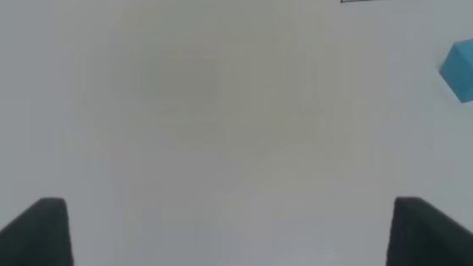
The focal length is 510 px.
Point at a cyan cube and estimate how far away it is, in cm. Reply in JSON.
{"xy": [464, 68], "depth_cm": 44.8}
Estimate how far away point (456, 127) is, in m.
0.439
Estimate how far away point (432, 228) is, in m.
0.103
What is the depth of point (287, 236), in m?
0.368
